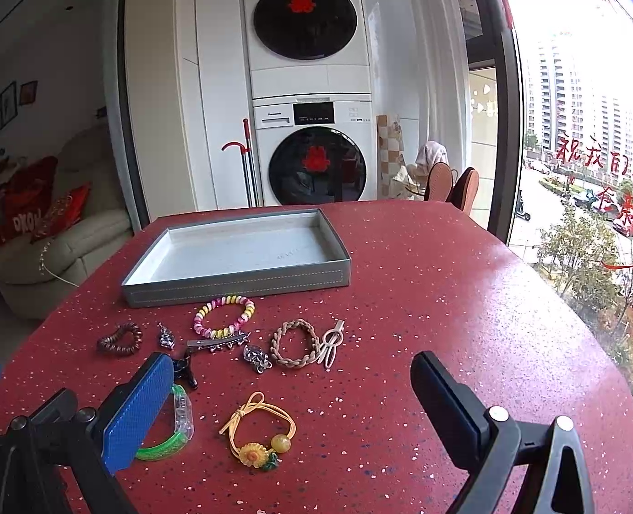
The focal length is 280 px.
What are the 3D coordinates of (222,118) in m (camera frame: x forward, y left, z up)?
(1.270, 0.466, 0.720)

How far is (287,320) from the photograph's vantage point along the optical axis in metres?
0.291

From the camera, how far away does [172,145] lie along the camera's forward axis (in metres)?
1.029

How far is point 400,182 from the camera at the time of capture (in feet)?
3.910

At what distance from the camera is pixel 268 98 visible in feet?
4.001

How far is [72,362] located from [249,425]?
23.4 cm

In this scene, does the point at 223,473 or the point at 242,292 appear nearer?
the point at 223,473

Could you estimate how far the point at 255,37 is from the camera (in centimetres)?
106.0

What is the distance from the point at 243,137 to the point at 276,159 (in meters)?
0.210

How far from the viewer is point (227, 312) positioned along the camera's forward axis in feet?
0.999

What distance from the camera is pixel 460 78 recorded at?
944mm

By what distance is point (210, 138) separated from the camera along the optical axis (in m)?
1.312

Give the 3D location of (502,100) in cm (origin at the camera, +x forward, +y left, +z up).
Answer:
(83.2, -77.0, 64.2)

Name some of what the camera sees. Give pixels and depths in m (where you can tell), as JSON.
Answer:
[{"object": "pink-yellow bead bracelet", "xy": [224, 315]}, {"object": "braided brown band", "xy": [295, 344]}, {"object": "large window", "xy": [596, 145]}, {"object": "yellow sunflower tie", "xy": [258, 433]}, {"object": "grey tray", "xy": [234, 281], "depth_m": 0.313}]

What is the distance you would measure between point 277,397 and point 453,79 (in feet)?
4.424

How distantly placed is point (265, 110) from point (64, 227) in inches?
47.26

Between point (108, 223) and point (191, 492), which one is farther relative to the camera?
point (108, 223)

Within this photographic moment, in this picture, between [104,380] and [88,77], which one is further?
[88,77]
